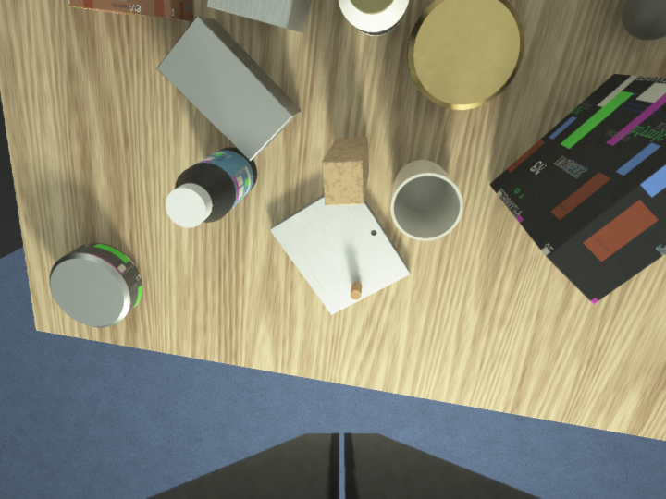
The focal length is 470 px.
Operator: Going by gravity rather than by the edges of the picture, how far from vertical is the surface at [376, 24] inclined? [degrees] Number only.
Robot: 22
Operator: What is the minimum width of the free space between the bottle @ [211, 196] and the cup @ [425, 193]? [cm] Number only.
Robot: 12.4
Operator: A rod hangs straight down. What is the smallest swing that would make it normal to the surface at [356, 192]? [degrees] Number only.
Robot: 0
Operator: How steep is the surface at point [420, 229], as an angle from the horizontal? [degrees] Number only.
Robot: 88
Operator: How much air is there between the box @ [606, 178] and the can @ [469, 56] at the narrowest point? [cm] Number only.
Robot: 5.9
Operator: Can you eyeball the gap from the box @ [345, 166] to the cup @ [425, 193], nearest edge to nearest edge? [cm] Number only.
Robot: 2.1
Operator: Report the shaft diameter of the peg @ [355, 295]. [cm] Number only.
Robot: 1.0
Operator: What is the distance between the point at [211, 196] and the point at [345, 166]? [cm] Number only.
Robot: 10.3
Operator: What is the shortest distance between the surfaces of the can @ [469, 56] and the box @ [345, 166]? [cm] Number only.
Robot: 5.7
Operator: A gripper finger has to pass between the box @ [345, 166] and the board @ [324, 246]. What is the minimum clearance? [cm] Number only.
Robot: 0.5
